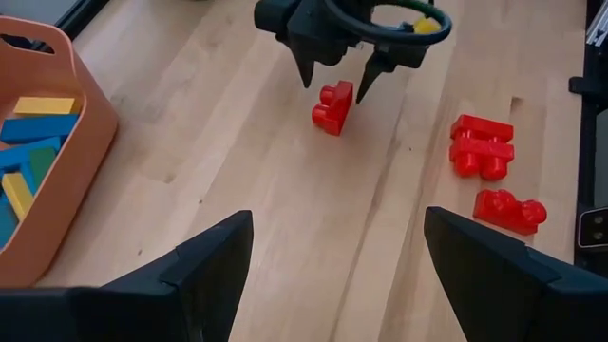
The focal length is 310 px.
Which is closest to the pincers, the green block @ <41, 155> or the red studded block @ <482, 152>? In the comparison of the green block @ <41, 155> and the red studded block @ <482, 152>, the gripper's nearest is the red studded block.
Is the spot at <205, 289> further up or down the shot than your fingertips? The spot at <205, 289> is further down in the shot.
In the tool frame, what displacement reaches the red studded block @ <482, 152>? The TCP reaches the red studded block @ <482, 152> after a tool-frame translation of 19.5 cm right, 4.3 cm down and 25.0 cm forward.
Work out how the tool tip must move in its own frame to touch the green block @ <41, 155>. In the end effector's frame, the offset from the fingertips to the green block @ <41, 155> is 31.1 cm left, 4.2 cm down and 23.4 cm forward.
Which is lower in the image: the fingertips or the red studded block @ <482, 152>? The fingertips are lower in the image.
